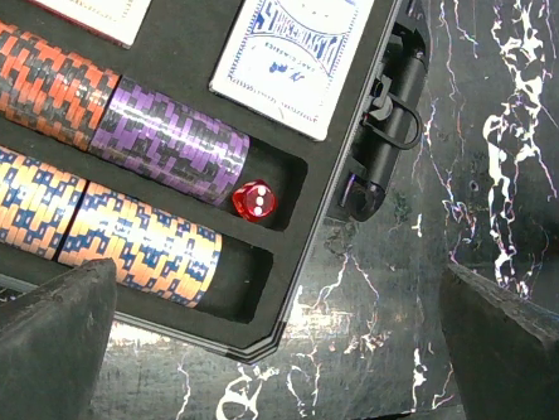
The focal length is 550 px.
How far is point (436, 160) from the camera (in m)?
0.388
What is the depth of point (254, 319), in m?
0.284
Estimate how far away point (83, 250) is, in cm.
23.7
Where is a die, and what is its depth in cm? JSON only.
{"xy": [254, 196], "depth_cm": 28.6}
